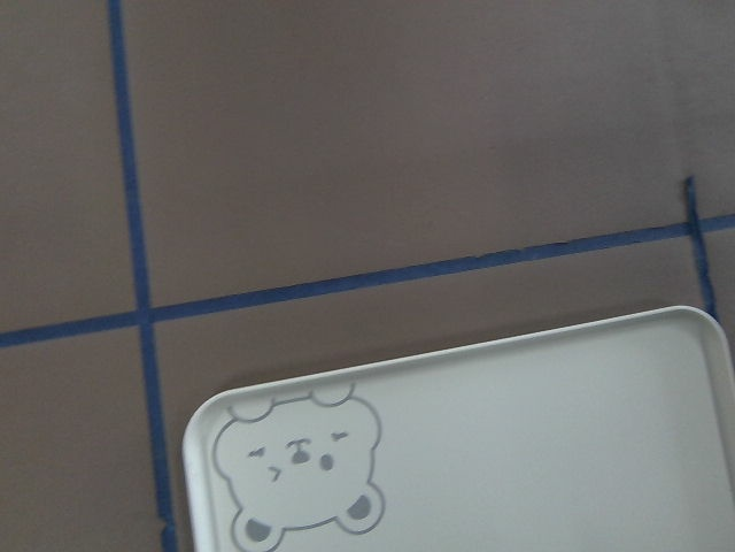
1. Estimate the real-world distance between the spot at pixel (698,297) and the spot at pixel (130,84). [millimeters] Leave out the unit.
442
2. Compute the depth of the spot at pixel (561,462) in camera coordinates. [millimeters] Leave out the unit.
374
3. What's the range from the camera to the spot at pixel (345,245)? [millimeters] Leave out the unit.
381
4. From where this photo was taken, how far away is the spot at pixel (368,275)? [millimeters] Leave out the unit.
381
5. What distance separates the spot at pixel (392,123) from the camera? [millimeters] Leave out the unit.
392
6. Please tell me the depth of the spot at pixel (698,297) as seen from the camera. [millimeters] Leave out the unit.
394
7. Is the spot at pixel (130,84) out past 900mm from the camera? Write 1 for yes and 0 for no.
0
